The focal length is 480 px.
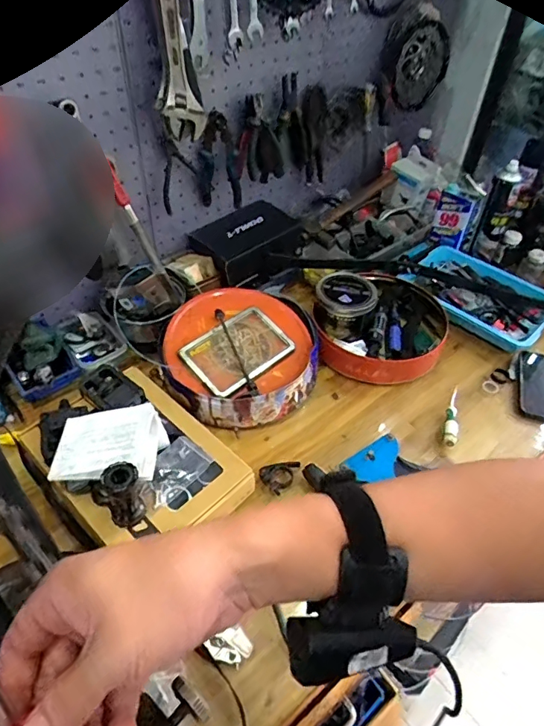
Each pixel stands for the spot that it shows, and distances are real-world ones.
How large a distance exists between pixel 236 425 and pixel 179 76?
1.887ft

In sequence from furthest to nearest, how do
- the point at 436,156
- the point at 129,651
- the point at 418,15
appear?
the point at 436,156, the point at 418,15, the point at 129,651

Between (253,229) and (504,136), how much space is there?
2.099 feet

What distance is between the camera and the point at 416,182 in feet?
4.00

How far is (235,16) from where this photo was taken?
30.97 inches

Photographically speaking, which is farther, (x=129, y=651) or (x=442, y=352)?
(x=442, y=352)

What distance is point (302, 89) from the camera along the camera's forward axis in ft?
3.24

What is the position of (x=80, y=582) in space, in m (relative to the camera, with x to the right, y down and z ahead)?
(-0.092, 0.106, 0.233)

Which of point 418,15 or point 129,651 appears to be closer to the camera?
point 129,651

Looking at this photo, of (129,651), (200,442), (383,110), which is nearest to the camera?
(129,651)

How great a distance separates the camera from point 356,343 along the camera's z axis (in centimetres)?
99.2

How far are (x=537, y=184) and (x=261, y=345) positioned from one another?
689mm

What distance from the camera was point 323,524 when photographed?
24.8 cm

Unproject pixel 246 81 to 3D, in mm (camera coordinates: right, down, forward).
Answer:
(-48, -528, 908)

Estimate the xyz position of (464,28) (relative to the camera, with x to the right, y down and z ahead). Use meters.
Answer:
(0.424, -0.735, 1.065)

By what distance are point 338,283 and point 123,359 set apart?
0.46m

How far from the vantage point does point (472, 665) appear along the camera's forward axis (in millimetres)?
851

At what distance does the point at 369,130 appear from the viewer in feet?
3.75

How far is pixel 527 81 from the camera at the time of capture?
3.381 ft

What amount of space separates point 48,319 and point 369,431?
639 millimetres

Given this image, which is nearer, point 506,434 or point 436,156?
point 506,434

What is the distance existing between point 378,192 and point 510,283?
406 millimetres

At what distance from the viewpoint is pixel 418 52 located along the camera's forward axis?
1069mm
